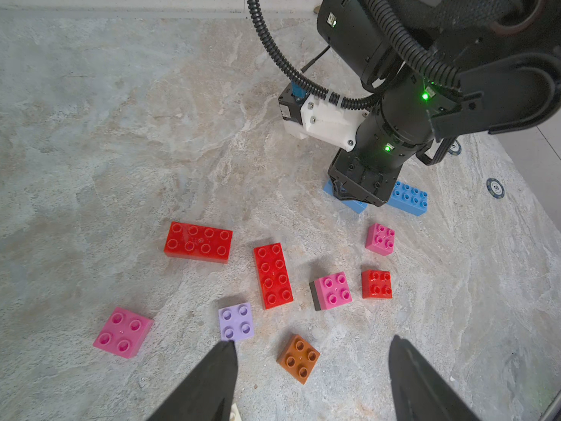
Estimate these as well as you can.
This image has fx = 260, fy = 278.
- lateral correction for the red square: right
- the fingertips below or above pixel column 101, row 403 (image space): above
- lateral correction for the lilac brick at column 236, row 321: left
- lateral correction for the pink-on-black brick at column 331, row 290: right
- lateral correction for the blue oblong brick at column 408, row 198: right
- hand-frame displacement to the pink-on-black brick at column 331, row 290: 0.7 inches to the right, then 4.9 inches down, then 6.1 inches forward
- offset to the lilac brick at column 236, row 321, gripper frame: 3.0 inches to the left, then 4.8 inches down, then 4.4 inches forward
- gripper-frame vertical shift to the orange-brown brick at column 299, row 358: 6.2 inches down
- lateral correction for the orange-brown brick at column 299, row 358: left
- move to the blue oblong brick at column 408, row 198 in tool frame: 5.4 inches to the right, then 3.0 inches down, then 10.8 inches forward
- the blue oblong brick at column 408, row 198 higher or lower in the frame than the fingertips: higher
